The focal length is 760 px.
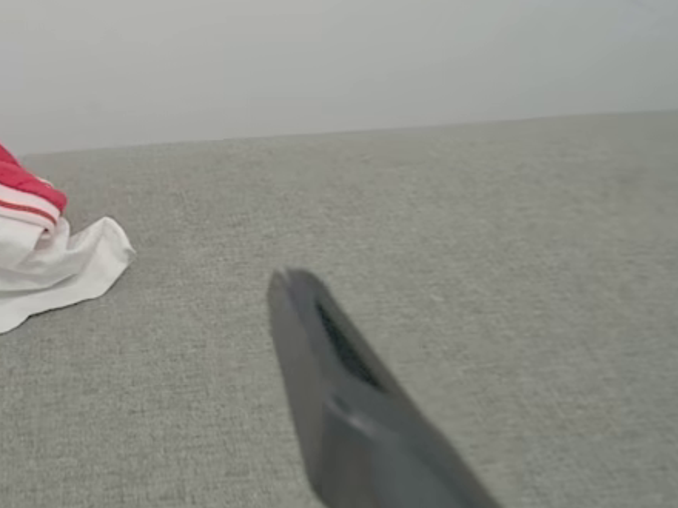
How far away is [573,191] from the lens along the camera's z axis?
0.399 metres

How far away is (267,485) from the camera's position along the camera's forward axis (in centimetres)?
24.5

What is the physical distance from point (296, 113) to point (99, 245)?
1.014 ft

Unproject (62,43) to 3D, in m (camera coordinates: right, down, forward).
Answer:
(-0.190, -0.148, 0.500)

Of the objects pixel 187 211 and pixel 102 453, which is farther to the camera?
pixel 187 211

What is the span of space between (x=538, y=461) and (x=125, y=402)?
0.435ft

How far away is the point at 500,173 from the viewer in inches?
16.26

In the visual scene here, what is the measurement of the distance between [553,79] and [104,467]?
1.703ft

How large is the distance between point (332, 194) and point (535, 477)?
0.560 ft

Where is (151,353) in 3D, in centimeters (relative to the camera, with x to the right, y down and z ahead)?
(-7.0, 3.8, 28.5)

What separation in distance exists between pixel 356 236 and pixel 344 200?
0.104 ft

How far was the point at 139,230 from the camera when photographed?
0.352m

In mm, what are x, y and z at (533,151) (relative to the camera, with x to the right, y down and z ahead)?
(98, -55, 435)

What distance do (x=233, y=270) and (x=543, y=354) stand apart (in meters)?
0.120

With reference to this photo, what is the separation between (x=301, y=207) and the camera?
375 mm

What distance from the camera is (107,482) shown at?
0.787 feet

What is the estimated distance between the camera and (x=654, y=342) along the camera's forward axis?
12.30 inches

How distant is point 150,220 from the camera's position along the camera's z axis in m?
0.359

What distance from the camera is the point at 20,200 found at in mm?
283
